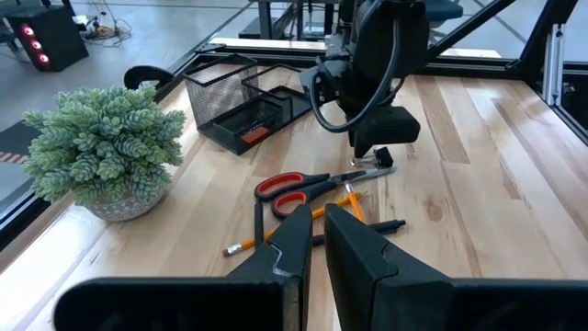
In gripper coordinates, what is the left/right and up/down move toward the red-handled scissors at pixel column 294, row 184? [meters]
0.013 to the left and 0.094 down

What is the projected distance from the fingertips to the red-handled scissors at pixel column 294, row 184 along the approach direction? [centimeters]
25.6

